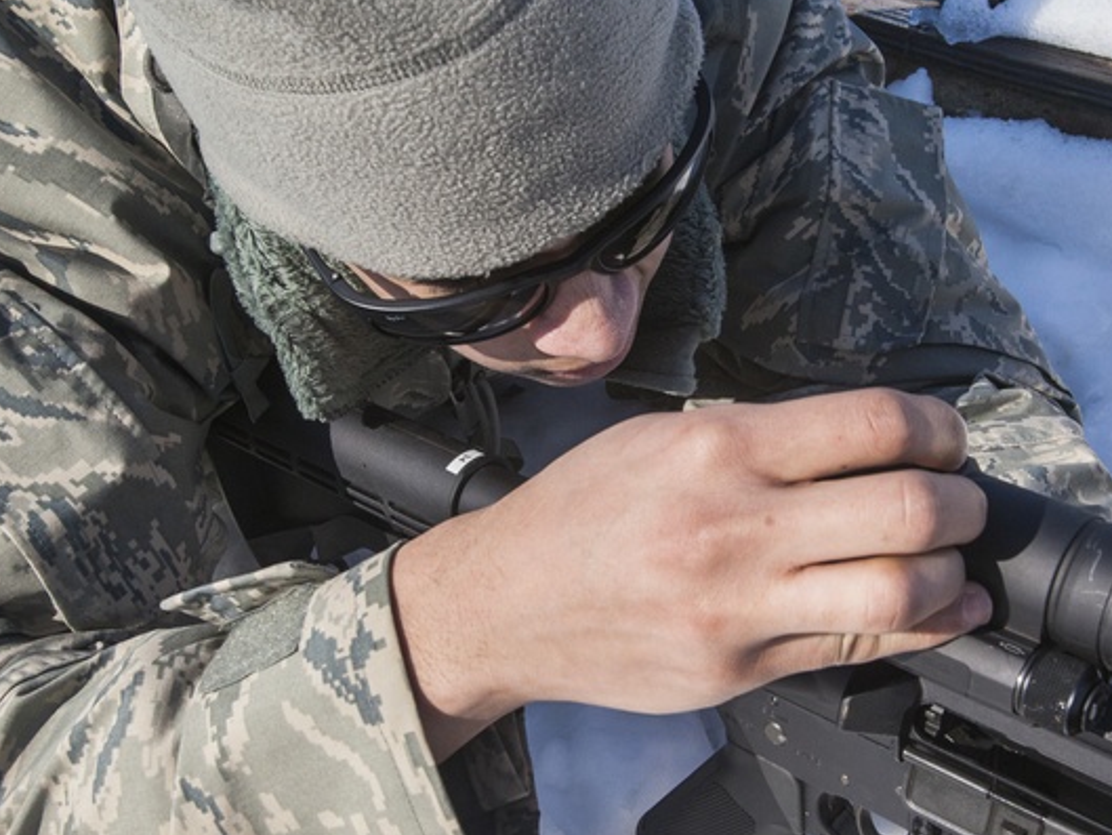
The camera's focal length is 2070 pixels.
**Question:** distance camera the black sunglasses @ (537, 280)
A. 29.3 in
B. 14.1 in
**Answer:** A. 29.3 in

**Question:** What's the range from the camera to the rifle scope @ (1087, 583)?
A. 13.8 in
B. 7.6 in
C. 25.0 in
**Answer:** C. 25.0 in

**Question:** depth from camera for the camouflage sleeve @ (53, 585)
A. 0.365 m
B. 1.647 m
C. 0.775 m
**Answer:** C. 0.775 m

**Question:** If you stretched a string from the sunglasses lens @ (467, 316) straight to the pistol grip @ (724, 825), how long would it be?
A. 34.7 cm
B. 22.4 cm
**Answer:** B. 22.4 cm

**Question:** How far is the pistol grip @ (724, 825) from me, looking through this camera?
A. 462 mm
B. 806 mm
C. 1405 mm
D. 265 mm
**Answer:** B. 806 mm

